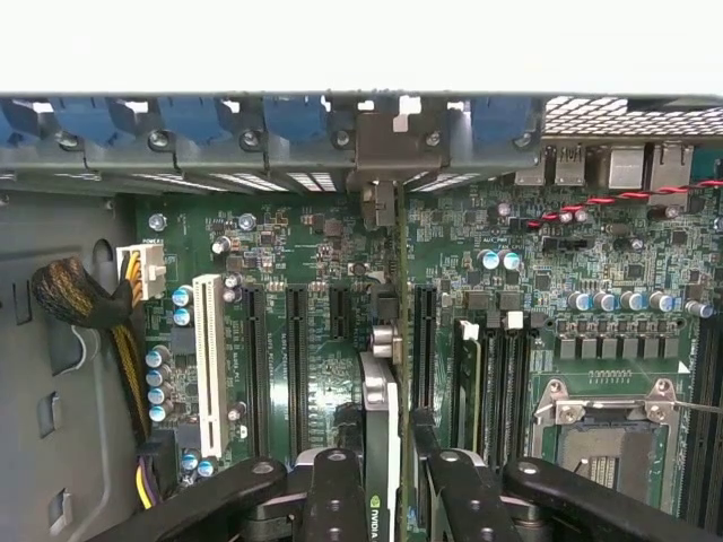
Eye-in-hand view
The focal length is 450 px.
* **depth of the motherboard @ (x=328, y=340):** 22 centimetres.
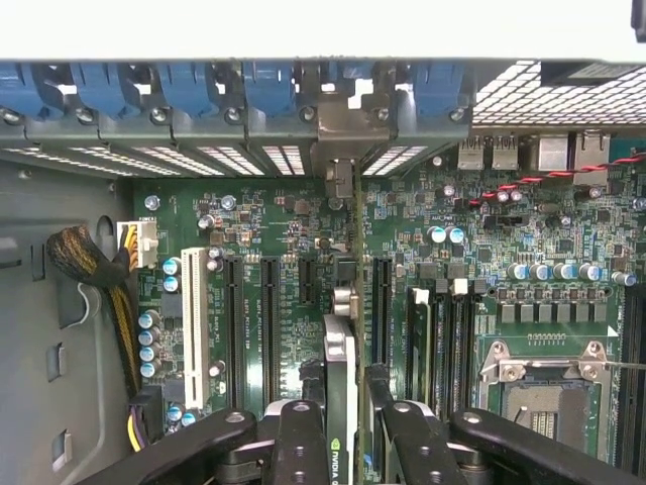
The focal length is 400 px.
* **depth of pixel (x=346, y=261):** 16 centimetres.
